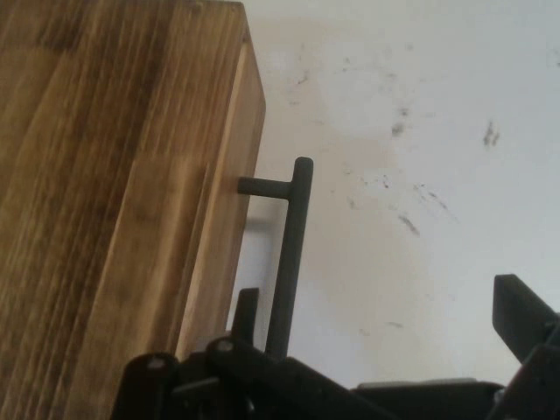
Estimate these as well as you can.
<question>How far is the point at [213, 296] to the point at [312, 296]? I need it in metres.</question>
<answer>about 0.103 metres</answer>
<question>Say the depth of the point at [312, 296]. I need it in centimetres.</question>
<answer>about 43.7 centimetres</answer>
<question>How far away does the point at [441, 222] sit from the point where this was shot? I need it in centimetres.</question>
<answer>about 45.2 centimetres</answer>
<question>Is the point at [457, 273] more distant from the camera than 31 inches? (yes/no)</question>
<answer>no</answer>
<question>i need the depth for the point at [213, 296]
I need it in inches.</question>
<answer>about 14.3 inches</answer>
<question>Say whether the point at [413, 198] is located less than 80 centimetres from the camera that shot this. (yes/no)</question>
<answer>yes</answer>
